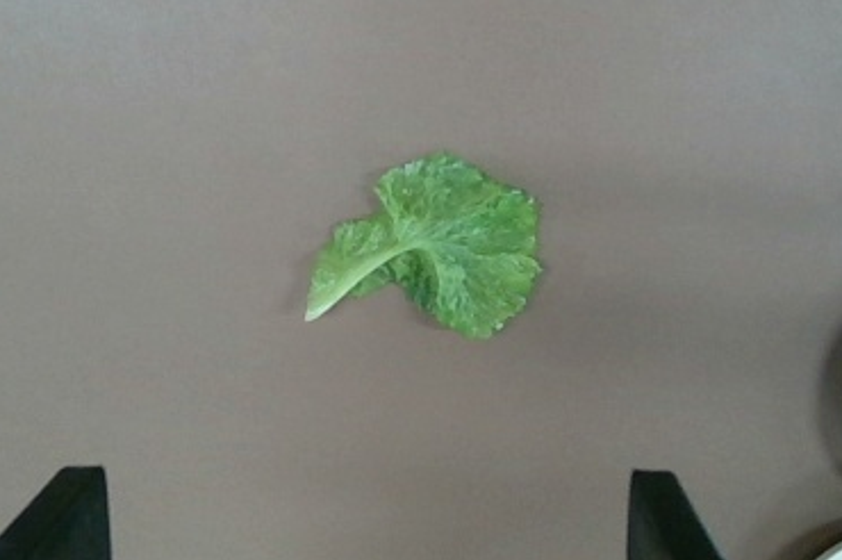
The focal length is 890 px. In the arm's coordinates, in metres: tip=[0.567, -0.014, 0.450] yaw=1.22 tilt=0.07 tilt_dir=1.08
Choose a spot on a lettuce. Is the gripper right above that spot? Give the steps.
Lettuce: pixel (438, 244)
Spot straight below the gripper: (366, 213)
Offset right in the image ≈ 0.049 m
Offset up in the image ≈ -0.020 m
Image right, in the arm's axes = (cos(yaw), sin(yaw)) = (cos(1.22), sin(1.22)) = (0.344, 0.939)
Image up, in the arm's axes = (-sin(yaw), cos(yaw)) = (-0.939, 0.344)
Move = offset right · image right + offset up · image up = 0.049 · (0.344, 0.939) + (-0.020) · (-0.939, 0.344) = (0.036, 0.039) m
Goal = tip + move = (0.567, -0.014) + (0.036, 0.039) = (0.603, 0.025) m
Distance to move = √(0.036² + 0.039²) = 0.053 m
Lined up (within 0.02 m)? 0.053 ≥ 0.02, so no
